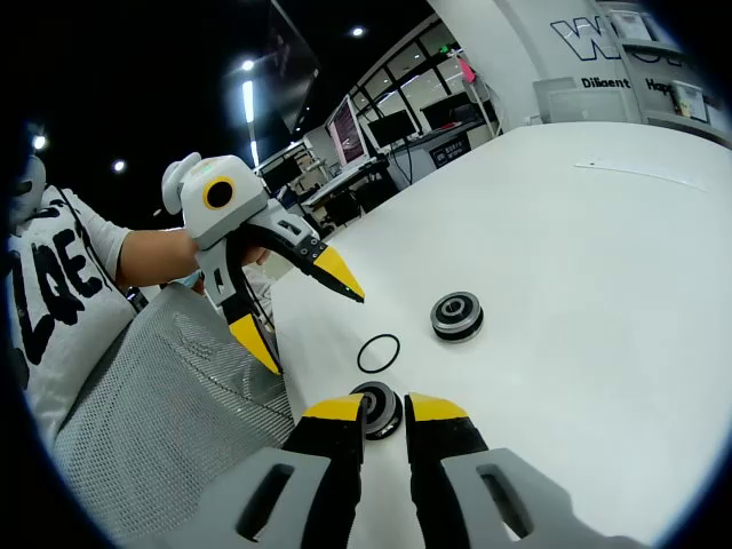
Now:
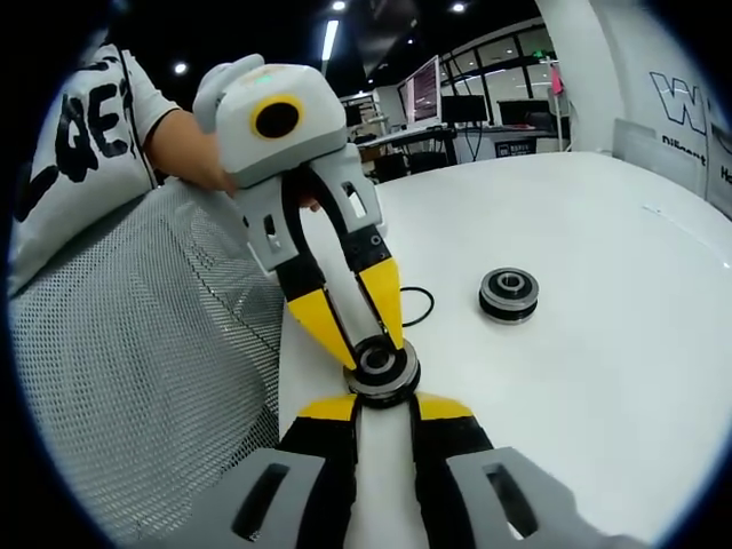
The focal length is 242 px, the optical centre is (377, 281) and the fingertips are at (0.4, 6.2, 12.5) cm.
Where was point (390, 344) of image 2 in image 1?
[372, 388]
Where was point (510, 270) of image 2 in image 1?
[451, 296]
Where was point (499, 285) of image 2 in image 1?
[444, 314]
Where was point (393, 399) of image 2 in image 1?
[382, 431]
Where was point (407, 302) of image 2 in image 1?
[378, 350]
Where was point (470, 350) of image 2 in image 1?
[437, 373]
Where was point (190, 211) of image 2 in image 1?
[175, 317]
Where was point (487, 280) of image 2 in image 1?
[434, 313]
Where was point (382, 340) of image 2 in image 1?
[365, 387]
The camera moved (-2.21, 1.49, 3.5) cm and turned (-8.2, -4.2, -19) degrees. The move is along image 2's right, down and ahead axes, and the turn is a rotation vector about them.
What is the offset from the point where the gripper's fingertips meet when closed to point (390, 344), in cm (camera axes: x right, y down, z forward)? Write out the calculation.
Match in image 1: (372, 388)
Lens distortion: too large to triangulate
Depth by eye ≈ 13.2 cm
Right of the camera ≈ 0.7 cm
Down from the camera ≈ 3.6 cm
Offset = (right, down, depth) - fingertips = (0.7, 3.6, 13.2) - (0.4, 6.2, 12.5) = (0.3, -2.6, 0.7) cm
Would the fingertips close on that exact spot? no
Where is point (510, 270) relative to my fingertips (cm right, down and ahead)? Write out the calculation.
Match in image 1: (451, 296)
Lens distortion: too large to triangulate
Depth by eye ≈ 15.8 cm
Right of the camera ≈ 9.7 cm
Down from the camera ≈ -0.8 cm
Offset = (right, down, depth) - fingertips = (9.7, -0.8, 15.8) - (0.4, 6.2, 12.5) = (9.3, -7.0, 3.3) cm
Would the fingertips close on that exact spot? no
